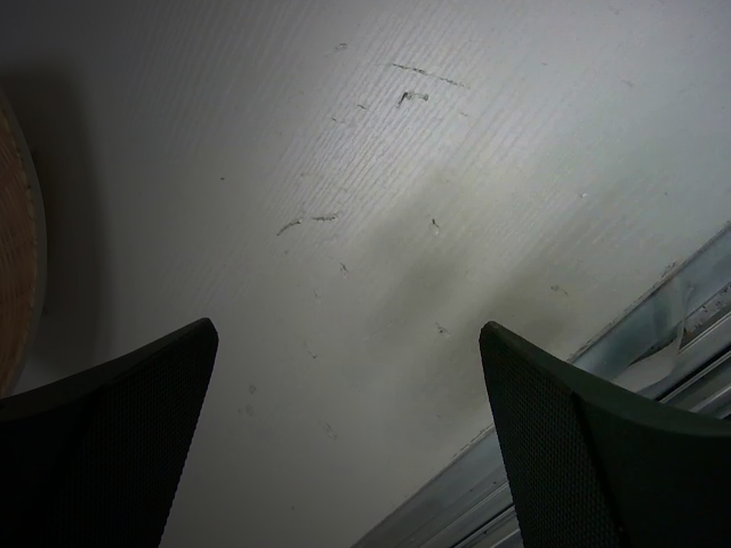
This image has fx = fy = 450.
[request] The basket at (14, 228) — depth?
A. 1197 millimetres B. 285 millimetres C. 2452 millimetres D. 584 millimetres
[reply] B
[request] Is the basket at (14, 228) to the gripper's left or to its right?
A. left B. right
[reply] A
